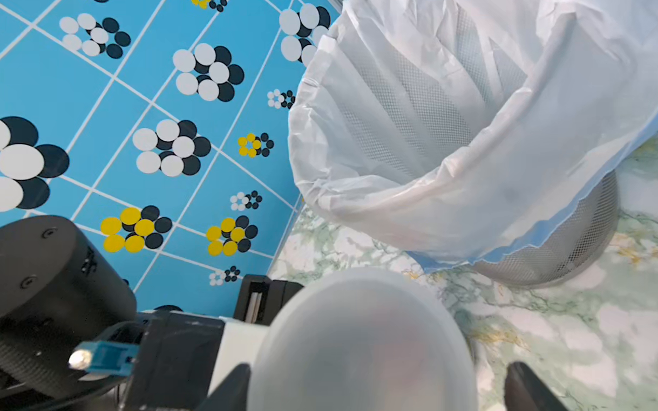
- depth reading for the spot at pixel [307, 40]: 30.7 inches
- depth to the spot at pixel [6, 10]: 20.2 inches
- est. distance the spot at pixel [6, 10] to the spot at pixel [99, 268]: 19.6 inches
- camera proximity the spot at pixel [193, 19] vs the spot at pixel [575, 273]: the spot at pixel [575, 273]
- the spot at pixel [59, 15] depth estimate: 21.4 inches
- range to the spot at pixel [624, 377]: 13.4 inches
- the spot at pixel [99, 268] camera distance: 8.7 inches
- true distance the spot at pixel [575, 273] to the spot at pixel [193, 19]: 27.3 inches
